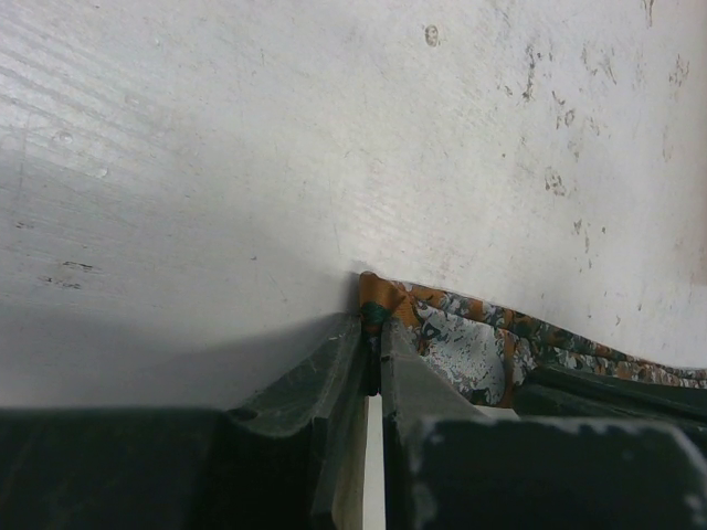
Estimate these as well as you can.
Prompt: Say which is more distant from the camera: the surface at (167, 84) or the surface at (675, 199).
Response: The surface at (675, 199)

Prompt: The surface at (705, 155) and the surface at (228, 137): which of them is farther from the lens?
Response: The surface at (705, 155)

Prompt: Which of the surface at (457, 381) and the surface at (281, 142) is at the greater distance from the camera?
Response: The surface at (457, 381)

Prompt: I'd like the distance from the camera to the surface at (278, 204). Roughly is fine.
Response: Approx. 132 mm

